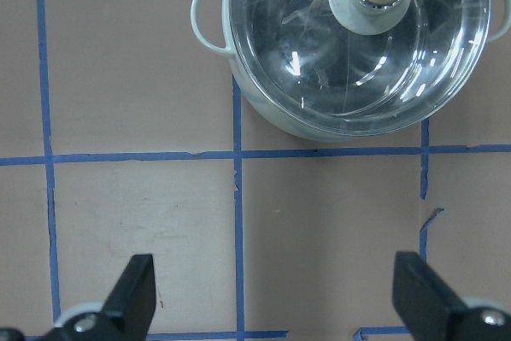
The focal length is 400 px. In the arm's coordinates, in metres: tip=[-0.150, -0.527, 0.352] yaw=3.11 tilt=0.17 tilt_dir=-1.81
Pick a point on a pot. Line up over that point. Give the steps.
Pot: at (343, 50)
Spot straight below the gripper: (250, 185)
Gap right in the image ~ 0.092 m
Gap up in the image ~ 0.143 m
Image right, in the arm's axes = (cos(yaw), sin(yaw)) = (cos(3.11), sin(3.11)) = (-1.000, 0.032)
Image up, in the arm's axes = (-sin(yaw), cos(yaw)) = (-0.032, -1.000)
Move = gap right * image right + gap up * image up = 0.092 * (-1.000, 0.032) + 0.143 * (-0.032, -1.000) = (-0.097, -0.140) m
Goal = tip + move = (-0.150, -0.527) + (-0.097, -0.140) = (-0.247, -0.667) m
Length of the move = sqrt((-0.097)**2 + (-0.140)**2) = 0.170 m
Lined up before the move (within 0.02 m)? 0.170 >= 0.02, so no
